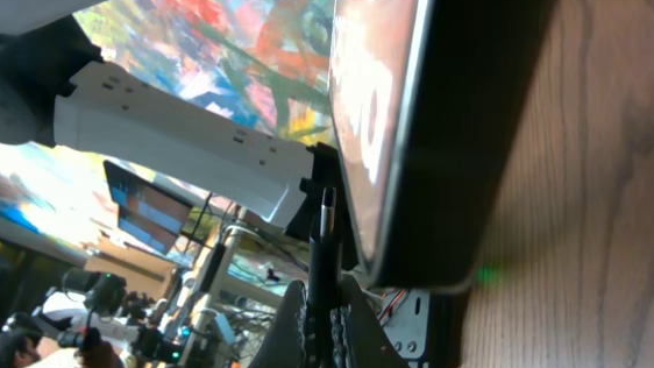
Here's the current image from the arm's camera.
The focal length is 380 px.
**Question:** Depth of the point at (90,57) from the viewer? Use metres. Leave out the unit.
**Answer:** 0.275

**Question:** Which one is closer to the lens, the point at (242,319) or the point at (541,271), in this image?
**Answer:** point at (541,271)

**Question:** Guess how far the point at (183,155) is from the lens. Use metres. Leave out the unit.
**Answer:** 0.282

**Question:** Please verify whether the lens is less than 0.5 m from the point at (104,69).
**Answer:** Yes.

**Question:** From the point at (242,319), how far is the point at (218,54)? Use metres. Leave out the unit.
**Answer:** 1.097

**Question:** What's the length of the vector from the point at (90,57) to the point at (183,155)? Use metres. Leave out the unit.
**Answer:** 0.103

